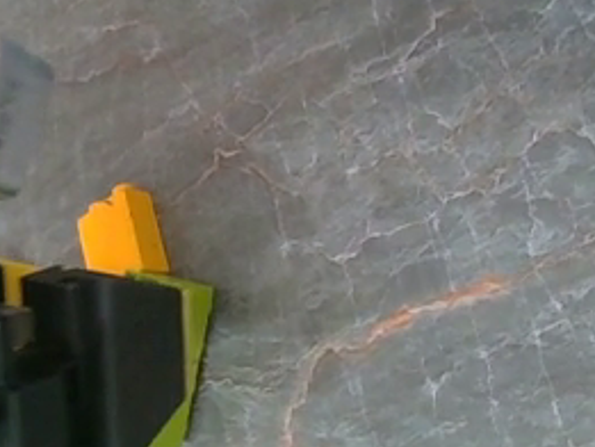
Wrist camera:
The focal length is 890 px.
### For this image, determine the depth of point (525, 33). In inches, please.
11.4 inches

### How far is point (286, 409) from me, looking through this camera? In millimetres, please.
326 millimetres

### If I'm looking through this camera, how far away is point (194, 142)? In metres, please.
0.373 metres

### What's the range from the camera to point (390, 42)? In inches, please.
12.6 inches

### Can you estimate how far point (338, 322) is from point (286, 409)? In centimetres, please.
3.8 centimetres

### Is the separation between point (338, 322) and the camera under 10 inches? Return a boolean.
false

